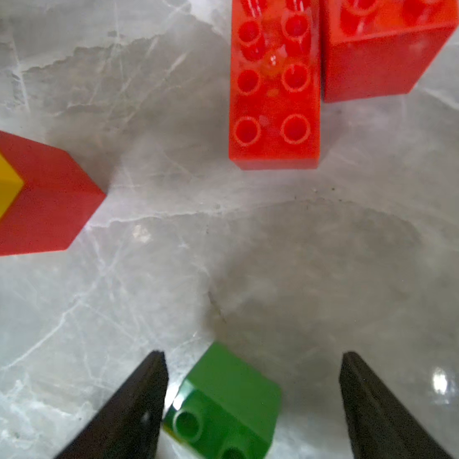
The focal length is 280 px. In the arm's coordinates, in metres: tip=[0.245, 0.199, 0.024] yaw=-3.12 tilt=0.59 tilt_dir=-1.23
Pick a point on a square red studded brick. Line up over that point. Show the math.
Square red studded brick: pixel (392, 31)
Spot straight below the gripper: (263, 348)
Gap right in the image ≈ 0.041 m
Gap up in the image ≈ 0.090 m
Image right, in the arm's axes = (cos(yaw), sin(yaw)) = (cos(-3.12), sin(-3.12)) = (-1.000, -0.022)
Image up, in the arm's axes = (-sin(yaw), cos(yaw)) = (0.022, -1.000)
Move = gap right × image right + gap up × image up = 0.041 × (-1.000, -0.022) + 0.090 × (0.022, -1.000) = (-0.039, -0.091) m
Target = tip + move = (0.245, 0.199) + (-0.039, -0.091) = (0.206, 0.108) m
Distance to move = √((-0.039)² + (-0.091)²) = 0.099 m
Lined up before the move (within 0.02 m)? 0.099 ≥ 0.02, so no
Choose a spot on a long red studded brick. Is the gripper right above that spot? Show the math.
Long red studded brick: pixel (273, 70)
Spot straight below the gripper: (263, 348)
Gap right in the image ≈ 0.007 m
Gap up in the image ≈ 0.094 m
Image right, in the arm's axes = (cos(yaw), sin(yaw)) = (cos(-3.12), sin(-3.12)) = (-1.000, -0.022)
Image up, in the arm's axes = (-sin(yaw), cos(yaw)) = (0.022, -1.000)
Move = gap right × image right + gap up × image up = 0.007 × (-1.000, -0.022) + 0.094 × (0.022, -1.000) = (-0.005, -0.094) m
Target = tip + move = (0.245, 0.199) + (-0.005, -0.094) = (0.240, 0.105) m
Distance to move = √((-0.005)² + (-0.094)²) = 0.094 m
Lined up (within 0.02 m)? 0.094 ≥ 0.02, so no
